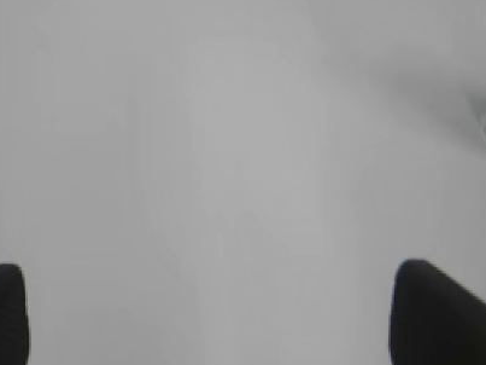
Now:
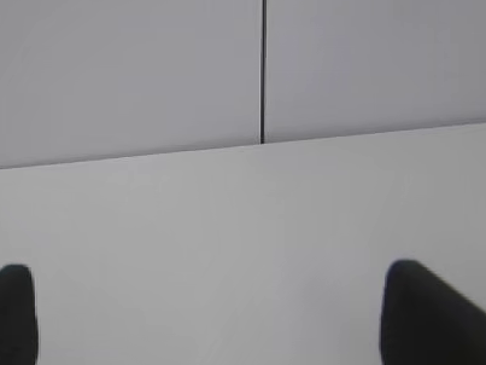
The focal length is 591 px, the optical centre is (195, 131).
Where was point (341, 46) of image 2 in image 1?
out of view
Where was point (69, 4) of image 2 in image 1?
out of view
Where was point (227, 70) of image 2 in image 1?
out of view
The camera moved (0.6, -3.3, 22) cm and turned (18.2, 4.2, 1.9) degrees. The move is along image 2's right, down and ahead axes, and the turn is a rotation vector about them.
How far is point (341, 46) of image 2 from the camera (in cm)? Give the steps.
In image 1: out of view, so can't triangulate
Estimated depth: about 51.2 cm
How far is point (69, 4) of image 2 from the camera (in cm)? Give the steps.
In image 1: out of view, so can't triangulate
Estimated depth: about 48.1 cm
